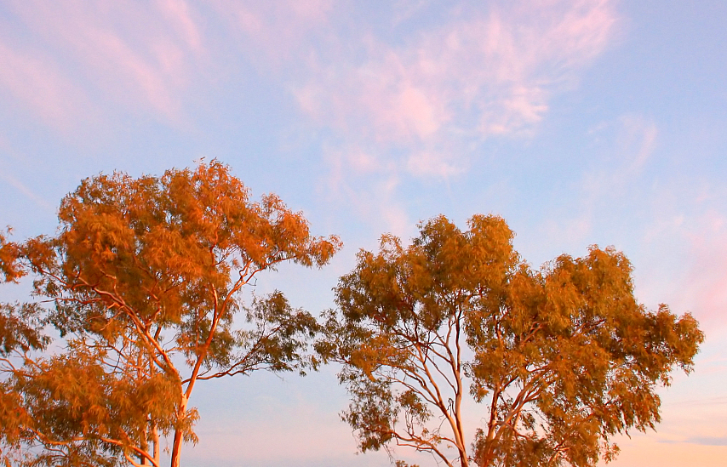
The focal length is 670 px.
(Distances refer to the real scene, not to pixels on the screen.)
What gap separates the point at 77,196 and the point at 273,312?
19.7 feet

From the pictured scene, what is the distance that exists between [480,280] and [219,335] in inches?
279

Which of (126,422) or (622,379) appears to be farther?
(622,379)

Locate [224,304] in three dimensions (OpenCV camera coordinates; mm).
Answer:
(-3617, 1864, 17178)

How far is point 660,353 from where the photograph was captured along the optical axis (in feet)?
59.1

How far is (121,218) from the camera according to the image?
53.1 feet

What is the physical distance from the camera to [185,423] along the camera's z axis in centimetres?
1444

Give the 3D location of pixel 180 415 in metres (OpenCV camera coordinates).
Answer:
(-4.05, 4.05, 14.49)

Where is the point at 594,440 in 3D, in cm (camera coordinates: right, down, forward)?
(553, 500, 1657)

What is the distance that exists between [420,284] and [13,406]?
1013 centimetres

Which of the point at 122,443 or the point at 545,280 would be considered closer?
the point at 122,443

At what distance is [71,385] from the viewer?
13.4 meters

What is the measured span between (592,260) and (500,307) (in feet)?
9.26

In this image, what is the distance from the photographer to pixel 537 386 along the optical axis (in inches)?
689

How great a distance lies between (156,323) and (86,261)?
2.44 metres

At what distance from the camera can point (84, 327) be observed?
17.5 meters

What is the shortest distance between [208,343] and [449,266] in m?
6.50

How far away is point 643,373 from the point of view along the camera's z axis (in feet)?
58.9

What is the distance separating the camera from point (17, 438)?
13.3 metres

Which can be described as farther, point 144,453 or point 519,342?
point 519,342

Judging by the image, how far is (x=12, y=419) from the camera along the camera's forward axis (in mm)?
13060
